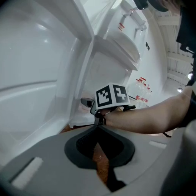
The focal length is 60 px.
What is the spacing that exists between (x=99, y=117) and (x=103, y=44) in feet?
0.862

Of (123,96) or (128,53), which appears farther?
(128,53)

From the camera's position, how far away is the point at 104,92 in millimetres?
160

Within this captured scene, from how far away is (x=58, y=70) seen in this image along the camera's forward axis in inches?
4.61

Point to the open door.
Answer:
(21, 88)

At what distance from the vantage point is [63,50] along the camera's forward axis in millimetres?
99

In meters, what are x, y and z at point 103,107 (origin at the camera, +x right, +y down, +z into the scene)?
(0.015, 0.025, 0.155)

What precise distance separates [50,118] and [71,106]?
0.088m

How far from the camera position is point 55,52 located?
0.271 feet

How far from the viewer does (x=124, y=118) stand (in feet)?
0.499

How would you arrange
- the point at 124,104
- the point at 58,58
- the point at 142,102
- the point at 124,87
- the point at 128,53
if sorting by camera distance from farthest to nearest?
the point at 142,102, the point at 128,53, the point at 124,87, the point at 124,104, the point at 58,58

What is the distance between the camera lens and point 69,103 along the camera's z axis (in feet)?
0.646

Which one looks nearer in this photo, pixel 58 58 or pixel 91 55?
pixel 58 58

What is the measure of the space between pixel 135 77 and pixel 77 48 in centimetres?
118.0

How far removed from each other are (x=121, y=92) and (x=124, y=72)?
9.07 inches

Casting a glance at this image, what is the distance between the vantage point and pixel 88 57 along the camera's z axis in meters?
0.167

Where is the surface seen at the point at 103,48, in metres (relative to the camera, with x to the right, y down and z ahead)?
(0.025, -0.191, 0.181)

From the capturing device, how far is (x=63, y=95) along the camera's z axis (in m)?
0.169
